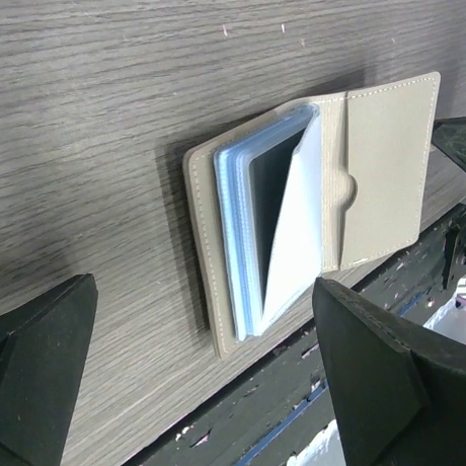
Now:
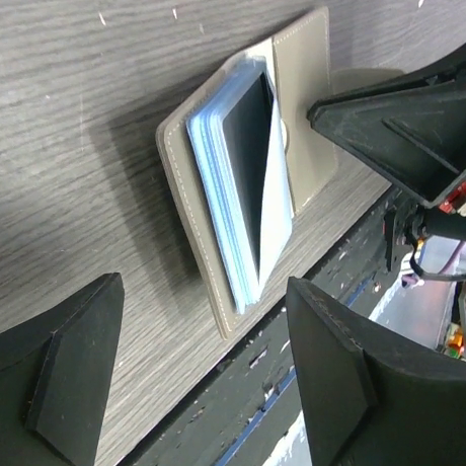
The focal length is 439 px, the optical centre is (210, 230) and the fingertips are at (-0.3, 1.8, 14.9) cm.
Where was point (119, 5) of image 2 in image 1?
[239, 19]
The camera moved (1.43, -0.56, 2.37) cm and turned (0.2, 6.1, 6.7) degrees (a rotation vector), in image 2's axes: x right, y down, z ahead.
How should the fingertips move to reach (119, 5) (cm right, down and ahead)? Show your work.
Match in image 1: (239, 19)
Lens distortion: small
With the camera's turn undone = (239, 19) rotated by (-0.2, -6.1, -6.7) degrees = (168, 21)
Parallax in x = 168 - 119 = 49 px
Pixels from centre = 168 - 210 = -42 px
Depth = (focal length * move right - pixels from centre * move ahead) / parallax = (439 * 1.43 - (-42) * 2.37) / 49 = (627.77 - (-99.54)) / 49 = 727.31 / 49 = 14.8 cm
Right of the camera = (x - centre x) * depth / focal length = (119 - 210) * 14.8 / 439 = -3.1 cm
Down from the camera = (y - centre y) * depth / focal length = (5 - 230) * 14.8 / 439 = -7.6 cm
Offset = (right, down, depth) - fingertips = (-3.1, -7.6, 14.8) - (-0.3, 1.8, 14.9) = (-2.8, -9.4, -0.1) cm
Would closing now pinch that exact spot? no
